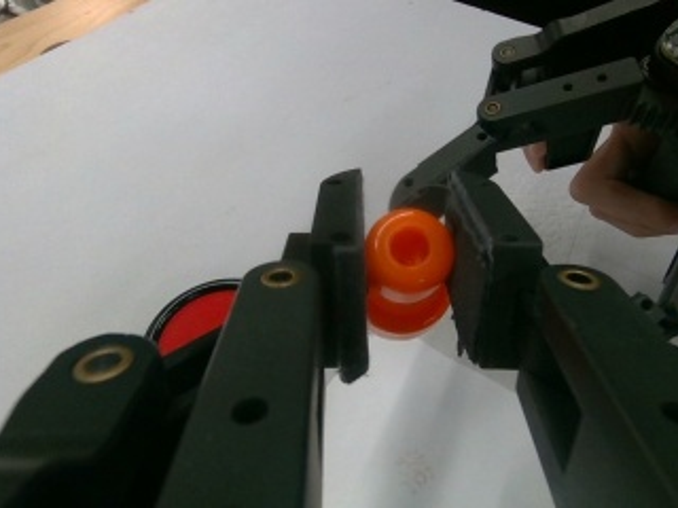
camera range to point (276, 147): 297mm
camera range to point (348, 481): 180mm
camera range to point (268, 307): 71mm
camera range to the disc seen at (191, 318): 208mm
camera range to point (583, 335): 62mm
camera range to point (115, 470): 53mm
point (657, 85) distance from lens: 132mm
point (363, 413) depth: 196mm
